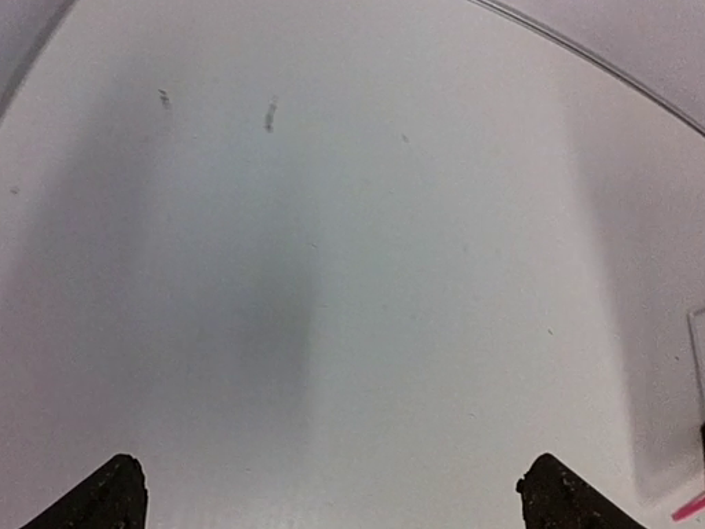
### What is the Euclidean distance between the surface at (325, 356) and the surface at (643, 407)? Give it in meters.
0.237m.

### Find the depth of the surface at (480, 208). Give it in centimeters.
28.2cm.

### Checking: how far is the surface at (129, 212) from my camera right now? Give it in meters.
0.213m.

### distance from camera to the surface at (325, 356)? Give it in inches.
8.8in.

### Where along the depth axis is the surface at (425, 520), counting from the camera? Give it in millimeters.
213mm.

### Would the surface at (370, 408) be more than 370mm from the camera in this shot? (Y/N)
N.

